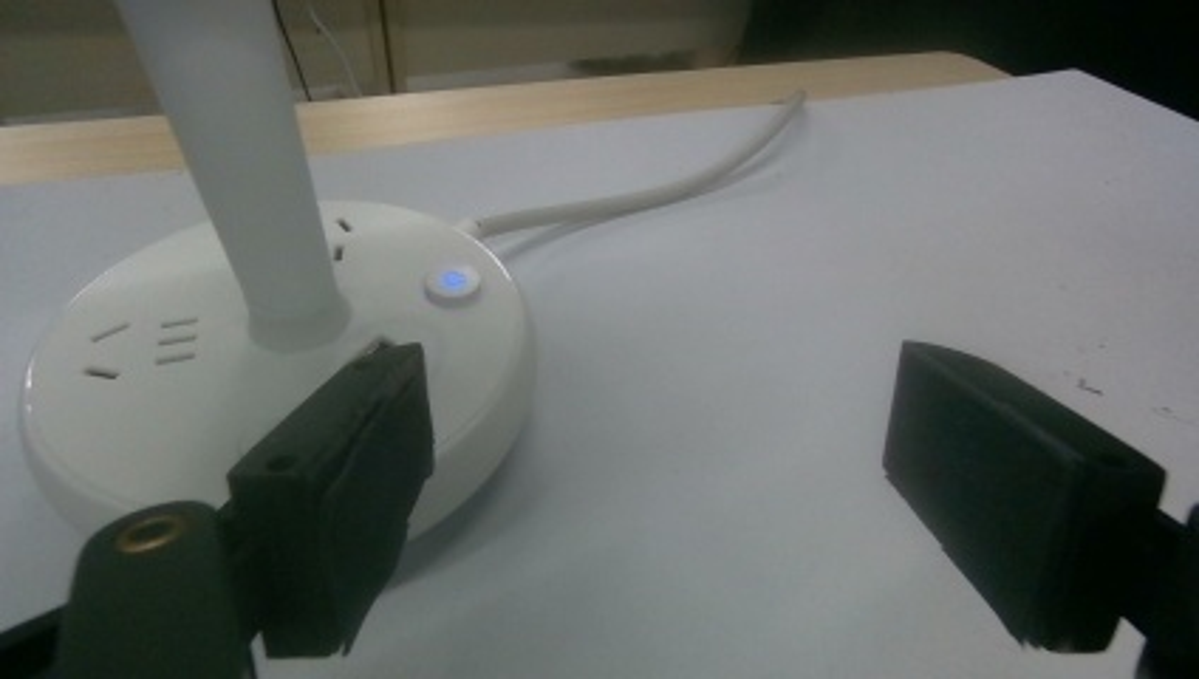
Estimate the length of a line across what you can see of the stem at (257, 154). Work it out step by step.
True size ≈ 2.1 cm
Opposite edges: (196, 180), (300, 136)
Size in pixels = √((300 − 196)² + (180 − 136)²) = 113 px
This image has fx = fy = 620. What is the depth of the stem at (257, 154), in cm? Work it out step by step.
Distance from the camera = focal length × true size / size in pixels = 620 × 2.1 / 113 = 11.5 cm
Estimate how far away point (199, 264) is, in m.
0.164
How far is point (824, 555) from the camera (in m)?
0.156
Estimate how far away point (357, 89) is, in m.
1.267
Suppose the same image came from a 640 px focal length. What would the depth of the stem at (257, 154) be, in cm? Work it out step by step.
Distance from the camera = focal length × true size / size in pixels = 640 × 2.1 / 113 = 11.9 cm
